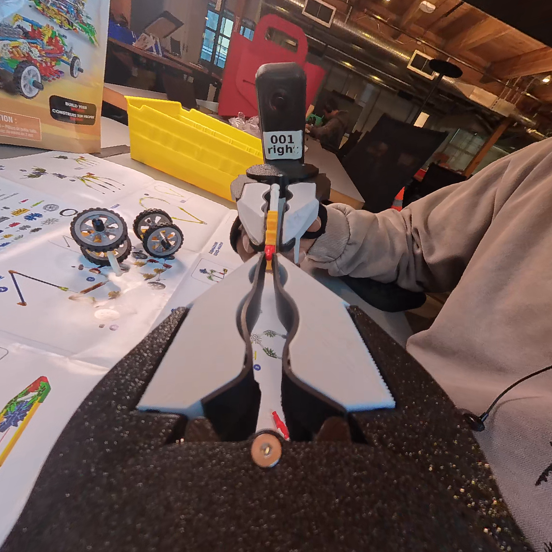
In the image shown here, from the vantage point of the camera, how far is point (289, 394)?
0.240 ft

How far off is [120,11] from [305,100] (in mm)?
4449

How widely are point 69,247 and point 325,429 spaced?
313 millimetres

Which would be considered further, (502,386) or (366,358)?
(502,386)

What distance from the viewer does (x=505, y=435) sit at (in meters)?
0.197

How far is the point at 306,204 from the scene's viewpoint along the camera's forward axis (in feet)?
0.662

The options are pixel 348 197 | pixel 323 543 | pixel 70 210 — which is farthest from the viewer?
pixel 348 197

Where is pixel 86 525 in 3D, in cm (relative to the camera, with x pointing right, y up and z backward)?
(-3.1, -4.0, -4.1)

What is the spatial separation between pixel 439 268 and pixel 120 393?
0.421 m

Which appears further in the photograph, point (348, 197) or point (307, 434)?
point (348, 197)

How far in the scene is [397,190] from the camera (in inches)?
45.02

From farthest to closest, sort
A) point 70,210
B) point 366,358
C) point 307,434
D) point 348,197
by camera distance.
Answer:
point 348,197, point 70,210, point 307,434, point 366,358

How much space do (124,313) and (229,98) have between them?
101.1 centimetres

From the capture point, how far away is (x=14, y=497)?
0.401 feet

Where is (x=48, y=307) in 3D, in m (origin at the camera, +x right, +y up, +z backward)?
(-0.182, -0.025, -0.208)

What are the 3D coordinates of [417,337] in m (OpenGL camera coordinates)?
(0.176, -0.077, -0.324)

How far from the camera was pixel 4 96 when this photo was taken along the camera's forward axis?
358 millimetres

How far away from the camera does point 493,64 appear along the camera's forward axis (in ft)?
16.650

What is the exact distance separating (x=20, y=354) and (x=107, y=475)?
0.185 metres

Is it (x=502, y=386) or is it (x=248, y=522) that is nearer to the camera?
(x=248, y=522)

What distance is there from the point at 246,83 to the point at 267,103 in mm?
872

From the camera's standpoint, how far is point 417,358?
309 millimetres

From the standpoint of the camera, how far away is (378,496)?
0.045 m
